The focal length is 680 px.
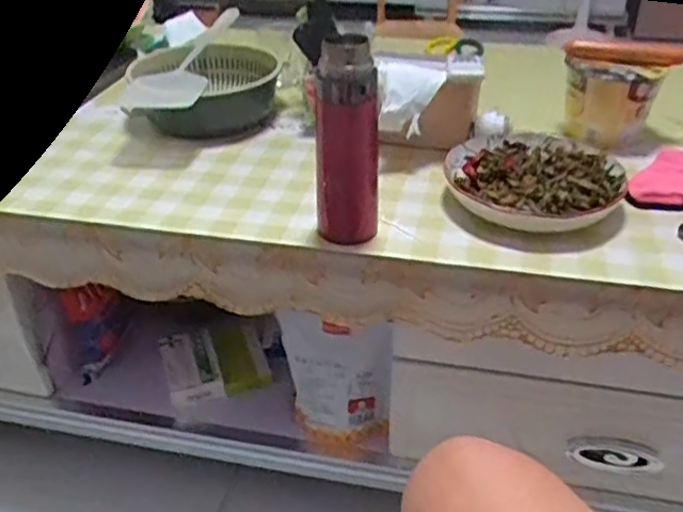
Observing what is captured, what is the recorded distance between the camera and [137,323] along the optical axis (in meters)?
1.149

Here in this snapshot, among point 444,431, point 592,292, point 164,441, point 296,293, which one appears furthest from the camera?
point 164,441

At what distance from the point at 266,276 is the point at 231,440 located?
14.41 inches

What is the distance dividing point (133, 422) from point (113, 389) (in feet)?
0.217

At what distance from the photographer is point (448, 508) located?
1.601ft

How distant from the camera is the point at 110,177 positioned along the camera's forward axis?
35.43 inches

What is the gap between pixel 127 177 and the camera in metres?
0.903

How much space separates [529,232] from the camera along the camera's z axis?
777 mm

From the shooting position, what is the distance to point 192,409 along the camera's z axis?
1043 millimetres

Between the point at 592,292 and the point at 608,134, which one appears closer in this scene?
the point at 592,292

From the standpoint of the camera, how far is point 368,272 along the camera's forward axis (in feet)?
2.514

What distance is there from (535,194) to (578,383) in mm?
235

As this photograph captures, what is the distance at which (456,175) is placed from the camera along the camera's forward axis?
2.855 feet

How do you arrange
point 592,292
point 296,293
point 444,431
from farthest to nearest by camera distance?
point 444,431 > point 296,293 > point 592,292

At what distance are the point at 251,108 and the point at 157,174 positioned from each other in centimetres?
19.6

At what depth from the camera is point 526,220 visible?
2.536 ft

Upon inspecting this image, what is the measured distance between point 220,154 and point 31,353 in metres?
0.416

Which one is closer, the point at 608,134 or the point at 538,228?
the point at 538,228

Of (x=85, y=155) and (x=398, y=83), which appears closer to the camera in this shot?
(x=398, y=83)

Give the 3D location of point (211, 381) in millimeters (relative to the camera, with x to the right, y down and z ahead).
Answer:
(-204, 198, 1071)

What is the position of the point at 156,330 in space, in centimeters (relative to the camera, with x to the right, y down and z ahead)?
(-31.8, 12.7, 116.8)

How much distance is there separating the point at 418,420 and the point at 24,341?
0.589 m

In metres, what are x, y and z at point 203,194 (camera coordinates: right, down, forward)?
(-0.177, -0.079, 0.873)
